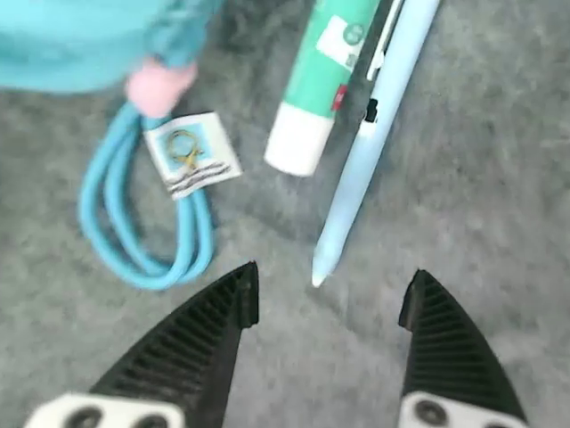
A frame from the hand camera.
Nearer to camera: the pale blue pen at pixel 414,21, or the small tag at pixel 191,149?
The pale blue pen

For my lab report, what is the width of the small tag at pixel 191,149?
3.1 cm

